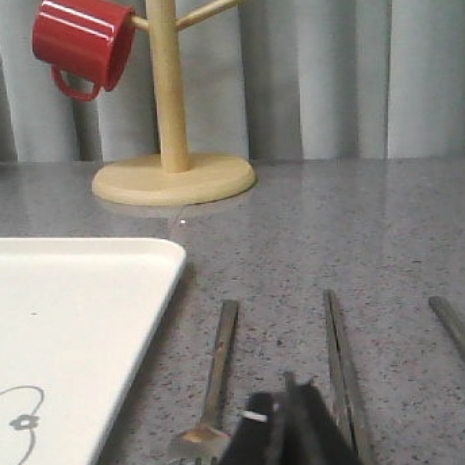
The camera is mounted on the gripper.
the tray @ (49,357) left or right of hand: Left.
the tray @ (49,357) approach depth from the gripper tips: 0.193 m.
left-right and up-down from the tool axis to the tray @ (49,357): Left 0.115 m, down 0.090 m.
